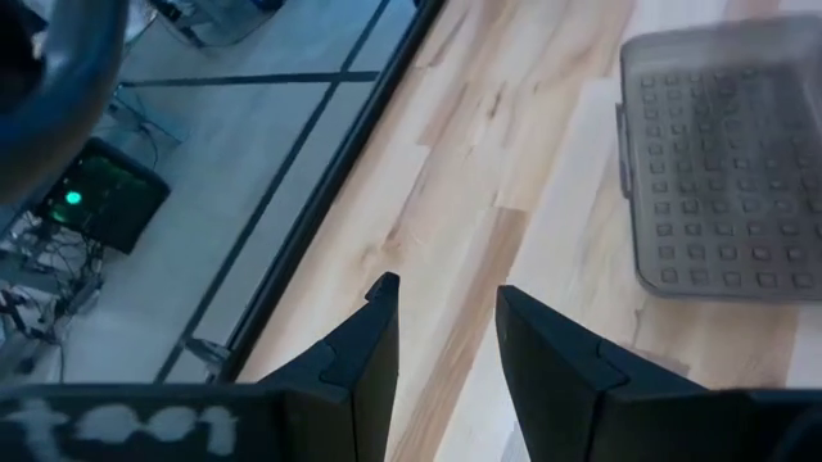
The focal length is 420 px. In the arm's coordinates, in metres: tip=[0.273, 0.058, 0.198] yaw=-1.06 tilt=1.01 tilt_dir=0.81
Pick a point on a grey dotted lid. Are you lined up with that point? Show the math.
Grey dotted lid: at (726, 167)
Where the gripper would land, going straight down: (566, 430)
Gap right in the picture ≈ 0.139 m
Gap up in the picture ≈ 0.149 m
Picture right, in the arm's axes = (cos(yaw), sin(yaw)) = (cos(-1.06), sin(-1.06)) = (0.489, -0.872)
Picture up, in the arm's axes = (-sin(yaw), cos(yaw)) = (0.872, 0.489)
Move = gap right * picture right + gap up * picture up = 0.139 * (0.489, -0.872) + 0.149 * (0.872, 0.489) = (0.198, -0.048) m
Target = tip + move = (0.273, 0.058) + (0.198, -0.048) = (0.471, 0.010) m
Length of the move = sqrt(0.198^2 + (-0.048)^2) = 0.204 m
Lined up (within 0.02 m)? 0.204 >= 0.02, so no
